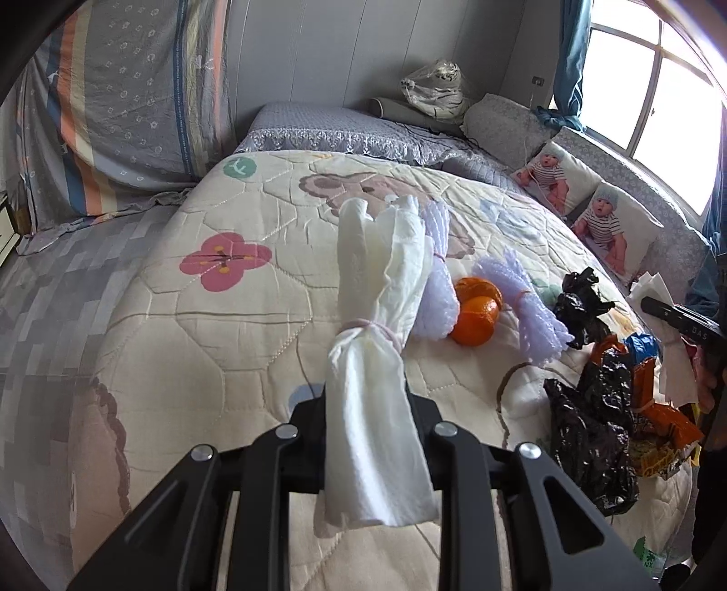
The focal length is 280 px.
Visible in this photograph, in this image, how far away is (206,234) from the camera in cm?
24.9

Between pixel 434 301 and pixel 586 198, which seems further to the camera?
pixel 586 198

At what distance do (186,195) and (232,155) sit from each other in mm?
1252

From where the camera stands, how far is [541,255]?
35.7 centimetres

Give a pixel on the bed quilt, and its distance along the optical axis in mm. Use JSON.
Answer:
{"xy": [191, 345], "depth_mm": 168}

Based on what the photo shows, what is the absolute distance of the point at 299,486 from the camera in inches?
2.50

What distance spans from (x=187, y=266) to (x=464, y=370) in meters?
0.25

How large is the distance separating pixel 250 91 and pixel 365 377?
7.146 ft

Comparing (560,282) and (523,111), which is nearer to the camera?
(560,282)

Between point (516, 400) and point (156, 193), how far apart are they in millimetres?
1925

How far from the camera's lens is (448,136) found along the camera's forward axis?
1.62 m

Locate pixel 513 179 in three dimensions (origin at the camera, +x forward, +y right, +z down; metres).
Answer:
(1.198, 0.781, -0.678)

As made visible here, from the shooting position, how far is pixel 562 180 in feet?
3.27

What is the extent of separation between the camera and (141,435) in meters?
0.12

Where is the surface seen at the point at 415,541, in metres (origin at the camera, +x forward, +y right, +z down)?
(0.112, 0.028, 0.128)

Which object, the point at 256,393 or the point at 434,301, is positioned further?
the point at 434,301

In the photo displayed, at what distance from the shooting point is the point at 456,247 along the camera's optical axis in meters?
0.31

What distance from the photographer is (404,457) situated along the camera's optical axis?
69 mm
